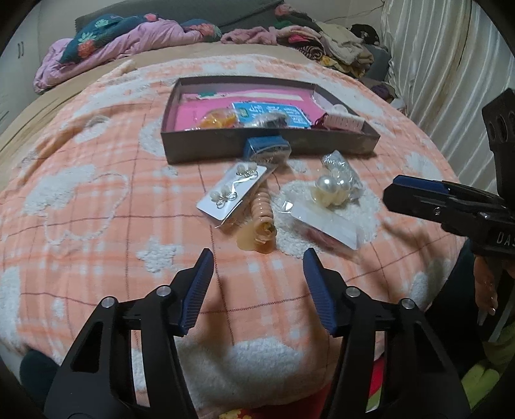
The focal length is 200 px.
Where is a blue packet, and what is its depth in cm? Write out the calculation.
Location: (266, 147)
Edge pixels: (244, 147), (291, 151)
Size in the image = sqrt((291 - 244)**2 + (151 - 147)**2) = 47 px
Physical size ~ 4.9 cm
Depth = focal length * physical size / size in the image = 200 * 4.9 / 47 = 20.9 cm
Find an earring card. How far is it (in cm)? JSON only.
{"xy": [232, 193], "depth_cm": 16.7}
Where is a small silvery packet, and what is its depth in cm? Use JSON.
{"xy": [340, 168], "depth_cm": 22.4}
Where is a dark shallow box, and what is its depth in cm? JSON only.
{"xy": [206, 147], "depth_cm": 19.9}
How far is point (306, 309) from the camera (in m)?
0.14
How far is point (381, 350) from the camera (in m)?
0.11
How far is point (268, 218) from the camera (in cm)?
15.9
